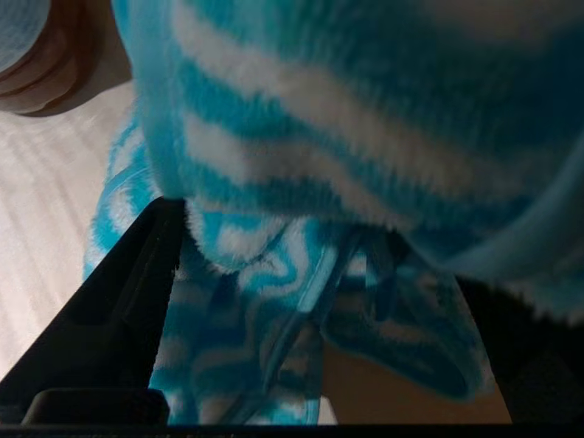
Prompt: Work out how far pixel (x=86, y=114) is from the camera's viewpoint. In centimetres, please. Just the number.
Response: 18.5

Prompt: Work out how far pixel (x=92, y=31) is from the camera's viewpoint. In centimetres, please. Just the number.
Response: 17.5

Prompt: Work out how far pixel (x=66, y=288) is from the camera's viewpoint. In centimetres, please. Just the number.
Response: 17.9

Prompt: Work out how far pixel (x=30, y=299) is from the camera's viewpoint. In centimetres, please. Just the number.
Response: 17.9

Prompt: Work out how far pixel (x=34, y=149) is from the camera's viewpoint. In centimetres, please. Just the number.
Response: 18.4

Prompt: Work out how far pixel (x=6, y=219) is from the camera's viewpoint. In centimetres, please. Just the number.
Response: 18.1

